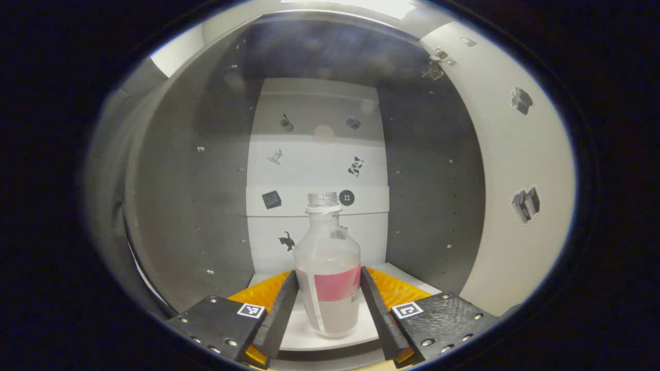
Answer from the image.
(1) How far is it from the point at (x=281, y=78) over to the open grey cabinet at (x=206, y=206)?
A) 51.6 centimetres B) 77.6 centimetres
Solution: A
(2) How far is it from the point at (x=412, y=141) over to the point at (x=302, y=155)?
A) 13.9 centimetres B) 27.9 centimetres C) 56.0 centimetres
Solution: B
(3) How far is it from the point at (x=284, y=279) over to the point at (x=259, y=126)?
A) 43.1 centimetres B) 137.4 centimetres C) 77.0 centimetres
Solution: A
